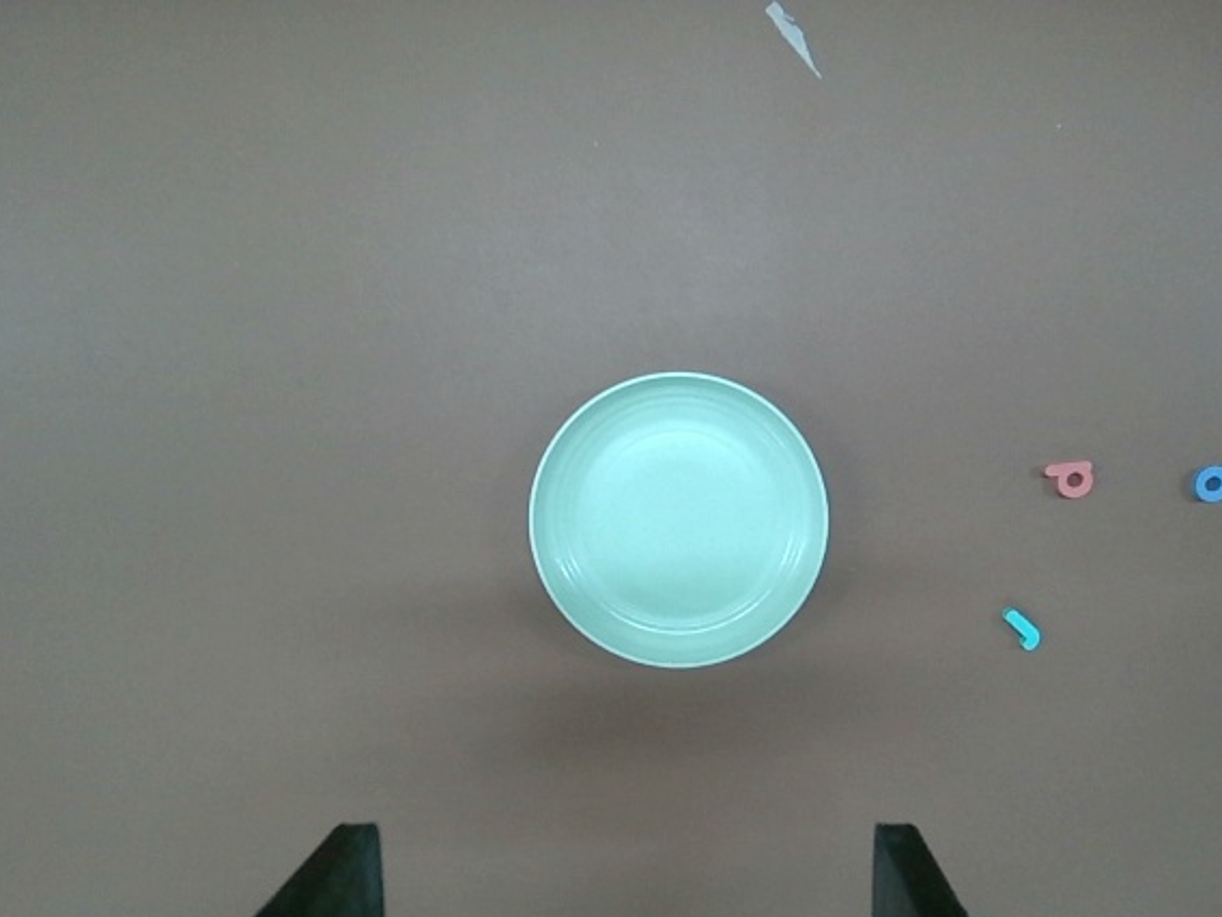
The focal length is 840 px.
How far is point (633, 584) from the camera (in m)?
0.58
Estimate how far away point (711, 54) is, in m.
0.53
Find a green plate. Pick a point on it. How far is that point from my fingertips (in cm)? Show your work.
Where the fingertips would meet: at (629, 841), depth ≈ 16.4 cm
Green plate: at (678, 522), depth ≈ 57.3 cm
Forward = object depth - fingertip depth = 57.3 - 16.4 = 40.9 cm
Right of the fingertips ≈ 0.8 cm
Down from the fingertips ≈ -6.5 cm
Straight-line distance = √(forward² + right² + down²) = √(40.9² + 0.8² + (-6.5)²) = 41.4 cm
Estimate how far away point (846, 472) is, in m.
0.57
